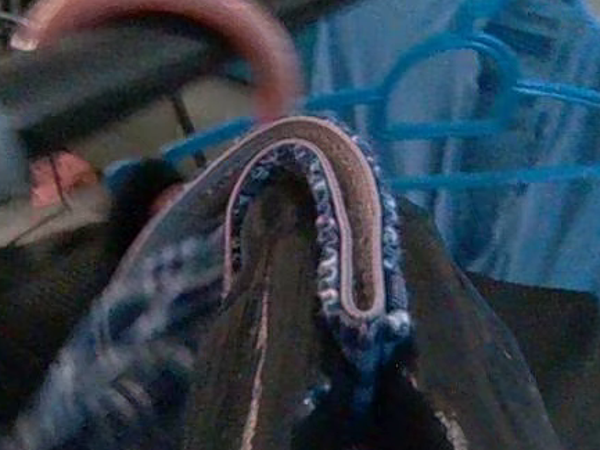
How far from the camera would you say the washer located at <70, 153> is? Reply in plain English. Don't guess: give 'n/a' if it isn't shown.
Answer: n/a
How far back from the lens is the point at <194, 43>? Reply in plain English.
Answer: The point at <194, 43> has a depth from the camera of 11.3 centimeters.
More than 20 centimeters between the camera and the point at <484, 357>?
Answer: no
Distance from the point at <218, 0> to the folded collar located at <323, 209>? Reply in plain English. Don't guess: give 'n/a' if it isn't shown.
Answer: The actual distance between the folded collar located at <323, 209> and the point at <218, 0> is close to 6.4 centimeters.
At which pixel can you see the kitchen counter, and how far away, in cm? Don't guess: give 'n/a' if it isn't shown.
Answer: n/a
